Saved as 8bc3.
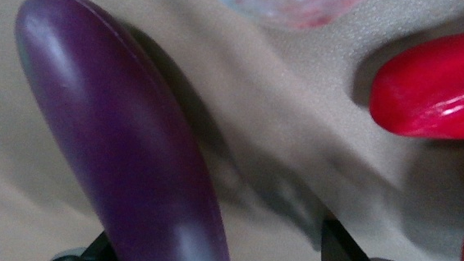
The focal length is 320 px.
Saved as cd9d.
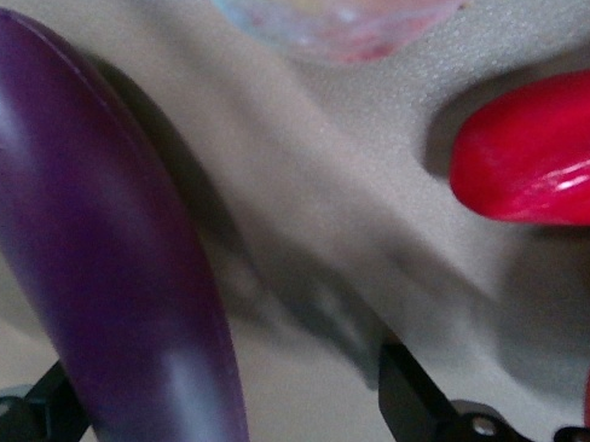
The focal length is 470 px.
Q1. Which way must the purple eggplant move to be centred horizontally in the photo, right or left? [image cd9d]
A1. right

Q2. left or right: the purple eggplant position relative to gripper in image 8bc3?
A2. left

